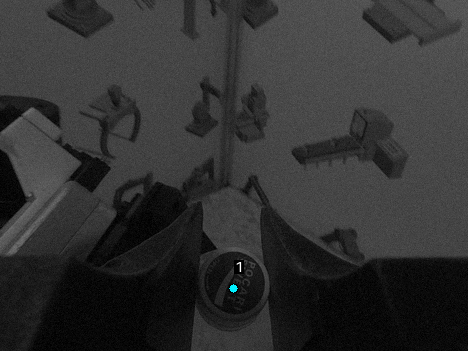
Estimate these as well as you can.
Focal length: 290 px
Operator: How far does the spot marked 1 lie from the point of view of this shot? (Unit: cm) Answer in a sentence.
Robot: The depth is 11.0 cm.
